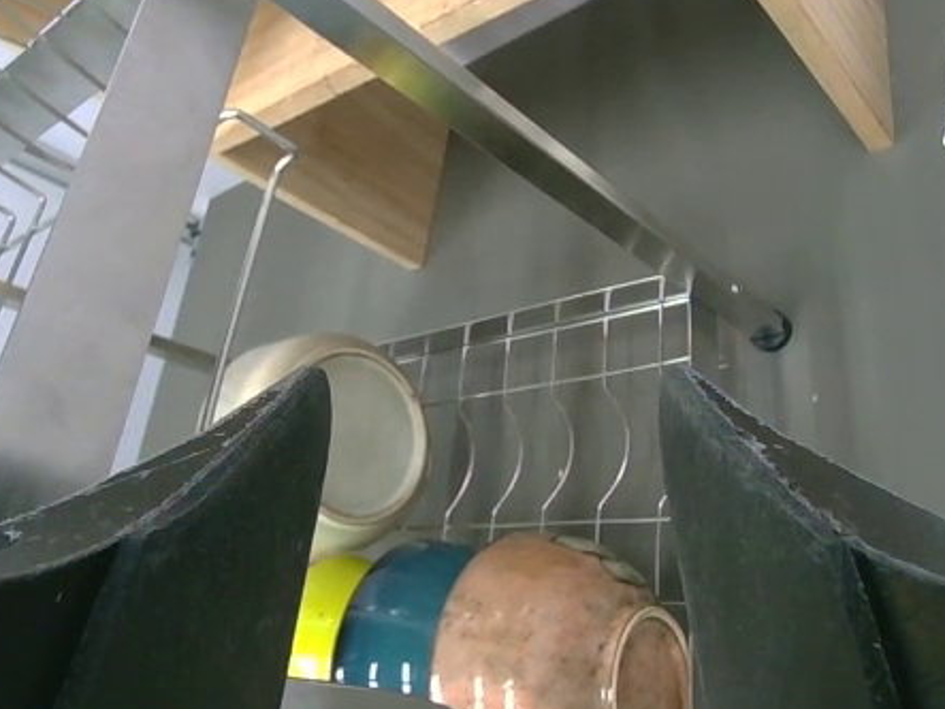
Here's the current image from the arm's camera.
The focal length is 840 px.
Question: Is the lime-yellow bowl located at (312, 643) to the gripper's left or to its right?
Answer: Should be left.

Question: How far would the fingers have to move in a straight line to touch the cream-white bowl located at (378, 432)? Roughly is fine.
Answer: Close to 38 centimetres.

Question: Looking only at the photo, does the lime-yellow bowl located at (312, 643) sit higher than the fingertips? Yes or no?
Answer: No.

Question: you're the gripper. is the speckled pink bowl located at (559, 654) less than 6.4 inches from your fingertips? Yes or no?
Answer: No

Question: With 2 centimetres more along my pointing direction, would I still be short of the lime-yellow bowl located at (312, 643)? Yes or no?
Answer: Yes

